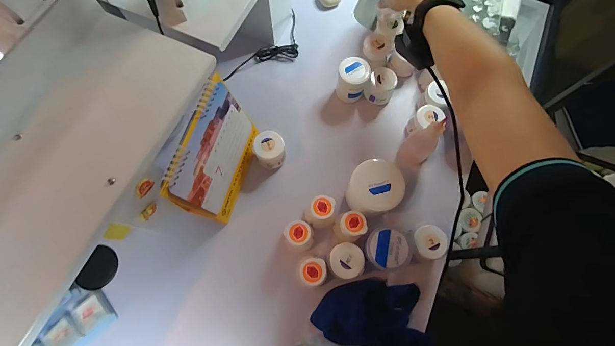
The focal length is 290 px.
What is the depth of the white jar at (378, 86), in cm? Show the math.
Endpoints: (388, 68), (372, 104)
Real size: about 7.3 cm
Size in pixels = sqrt((388 - 372)^2 + (104 - 68)^2) = 39 px
Depth = focal length * real size / size in pixels = 290 * 7.3 / 39 = 54.3 cm
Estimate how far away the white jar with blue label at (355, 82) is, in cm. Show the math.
Endpoints: (353, 56), (353, 102)
Real size: about 8.3 cm
Size in pixels = 102 - 56 = 46 px
Depth = focal length * real size / size in pixels = 290 * 8.3 / 46 = 52.3 cm
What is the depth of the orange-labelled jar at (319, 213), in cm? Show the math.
Endpoints: (320, 195), (320, 228)
Real size: about 5.3 cm
Size in pixels = 228 - 195 = 33 px
Depth = focal length * real size / size in pixels = 290 * 5.3 / 33 = 46.6 cm
